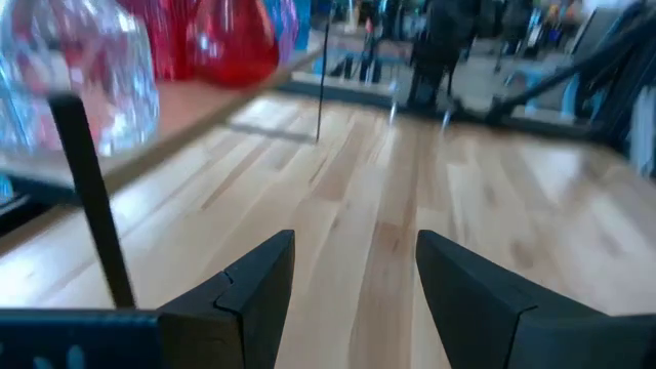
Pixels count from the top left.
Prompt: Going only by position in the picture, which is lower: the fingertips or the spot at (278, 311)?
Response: the spot at (278, 311)

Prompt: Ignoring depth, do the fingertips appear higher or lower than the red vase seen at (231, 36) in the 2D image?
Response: lower

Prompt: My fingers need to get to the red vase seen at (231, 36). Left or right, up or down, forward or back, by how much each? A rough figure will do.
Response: left 0.08 metres; up 0.08 metres; forward 0.15 metres

